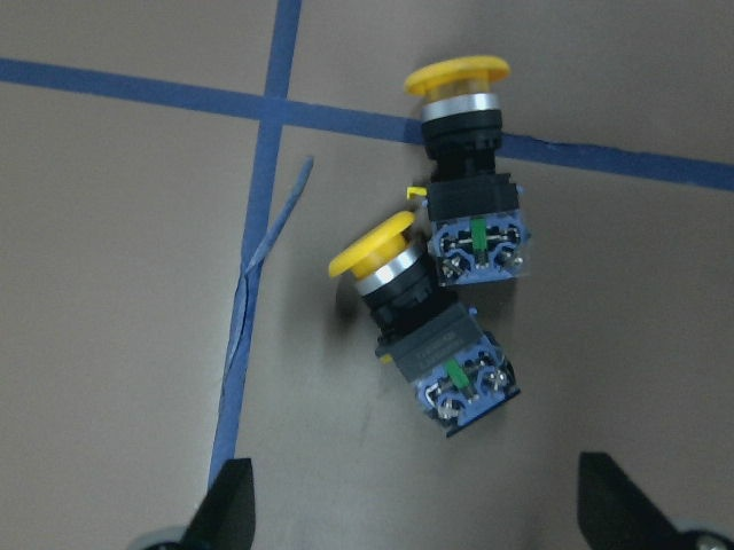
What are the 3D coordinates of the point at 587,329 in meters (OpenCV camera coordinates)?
(0.089, 0.021, 0.217)

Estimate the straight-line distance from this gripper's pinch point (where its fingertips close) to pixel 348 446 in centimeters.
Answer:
7.4

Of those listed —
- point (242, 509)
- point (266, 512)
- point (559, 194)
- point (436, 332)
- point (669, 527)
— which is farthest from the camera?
point (266, 512)

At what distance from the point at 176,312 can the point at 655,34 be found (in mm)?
226

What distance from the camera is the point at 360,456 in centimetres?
23.0

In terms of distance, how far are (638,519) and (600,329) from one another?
0.115 metres

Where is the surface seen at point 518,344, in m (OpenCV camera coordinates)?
(0.061, 0.028, 0.219)

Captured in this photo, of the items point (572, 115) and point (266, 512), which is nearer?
point (572, 115)

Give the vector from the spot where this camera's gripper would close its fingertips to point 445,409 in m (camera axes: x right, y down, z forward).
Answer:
(0.015, -0.009, 0.035)

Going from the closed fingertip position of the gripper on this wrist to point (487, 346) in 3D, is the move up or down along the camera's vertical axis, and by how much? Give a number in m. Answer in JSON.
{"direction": "up", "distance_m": 0.032}

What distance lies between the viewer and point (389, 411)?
0.227m

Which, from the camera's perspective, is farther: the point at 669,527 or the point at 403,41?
the point at 403,41

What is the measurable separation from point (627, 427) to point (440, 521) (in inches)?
3.44

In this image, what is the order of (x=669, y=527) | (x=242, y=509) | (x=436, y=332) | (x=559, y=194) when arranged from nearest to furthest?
(x=669, y=527)
(x=242, y=509)
(x=436, y=332)
(x=559, y=194)

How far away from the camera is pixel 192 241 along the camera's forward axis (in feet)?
0.749

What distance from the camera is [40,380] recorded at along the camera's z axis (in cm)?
24.0

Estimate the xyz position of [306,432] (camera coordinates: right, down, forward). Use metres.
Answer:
(-0.027, 0.067, 0.231)

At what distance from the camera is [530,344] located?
219 mm

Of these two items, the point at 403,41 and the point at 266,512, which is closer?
the point at 403,41

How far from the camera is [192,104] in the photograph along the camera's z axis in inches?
8.80

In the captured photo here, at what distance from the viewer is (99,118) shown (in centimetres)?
22.7

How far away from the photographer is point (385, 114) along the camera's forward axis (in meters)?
0.217

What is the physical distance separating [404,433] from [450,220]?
9.6cm

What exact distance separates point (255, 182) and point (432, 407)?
4.59 inches

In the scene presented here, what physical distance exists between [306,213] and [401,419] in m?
0.096

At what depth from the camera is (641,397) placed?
217 millimetres

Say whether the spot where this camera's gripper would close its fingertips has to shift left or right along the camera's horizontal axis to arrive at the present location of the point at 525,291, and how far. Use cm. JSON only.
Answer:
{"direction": "right", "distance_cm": 5.1}
